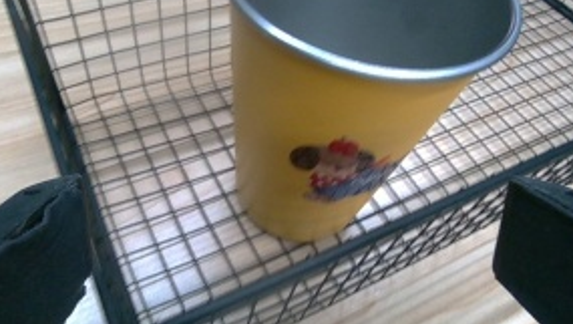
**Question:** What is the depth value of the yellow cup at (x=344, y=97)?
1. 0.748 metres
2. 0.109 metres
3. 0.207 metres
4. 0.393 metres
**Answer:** 2

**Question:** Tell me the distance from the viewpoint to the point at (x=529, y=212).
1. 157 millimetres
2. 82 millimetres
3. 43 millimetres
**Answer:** 2

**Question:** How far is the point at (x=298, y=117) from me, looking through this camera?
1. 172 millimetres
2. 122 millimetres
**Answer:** 2

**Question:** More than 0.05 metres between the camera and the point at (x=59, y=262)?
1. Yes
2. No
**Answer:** 1

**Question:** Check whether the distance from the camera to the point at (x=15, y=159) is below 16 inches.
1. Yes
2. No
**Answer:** 1

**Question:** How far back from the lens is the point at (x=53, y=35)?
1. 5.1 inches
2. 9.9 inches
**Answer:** 2

